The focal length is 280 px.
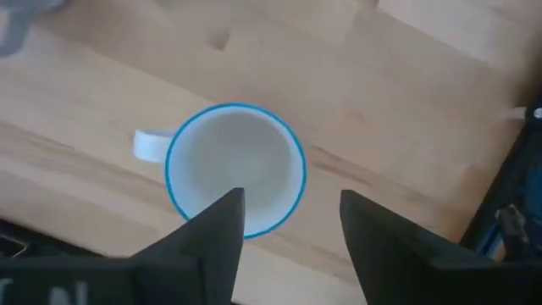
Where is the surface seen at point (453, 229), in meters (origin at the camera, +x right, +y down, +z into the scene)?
(0.197, 0.082, 0.297)

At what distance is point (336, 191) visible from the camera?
284 mm

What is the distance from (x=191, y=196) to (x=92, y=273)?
5.45 inches

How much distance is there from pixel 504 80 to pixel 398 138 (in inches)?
4.73

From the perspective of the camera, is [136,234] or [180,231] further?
[136,234]

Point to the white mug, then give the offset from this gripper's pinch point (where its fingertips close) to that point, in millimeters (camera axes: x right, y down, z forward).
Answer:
[235, 180], offset (-34, -1, 72)

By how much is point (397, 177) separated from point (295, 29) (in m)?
0.179

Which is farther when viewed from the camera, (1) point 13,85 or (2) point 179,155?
(1) point 13,85

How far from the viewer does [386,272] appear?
72 millimetres

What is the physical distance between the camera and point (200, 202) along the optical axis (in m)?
0.172

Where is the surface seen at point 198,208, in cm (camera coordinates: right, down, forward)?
(-4.5, 3.4, 17.1)

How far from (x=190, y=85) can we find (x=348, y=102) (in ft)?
0.501

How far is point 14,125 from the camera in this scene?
0.256 meters

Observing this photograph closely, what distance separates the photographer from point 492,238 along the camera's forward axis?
27.9 centimetres

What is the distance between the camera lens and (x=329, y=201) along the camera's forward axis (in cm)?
28.5

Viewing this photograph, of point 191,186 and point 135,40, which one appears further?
point 135,40

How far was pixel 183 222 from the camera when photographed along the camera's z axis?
28.0 centimetres

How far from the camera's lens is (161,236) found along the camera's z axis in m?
0.281
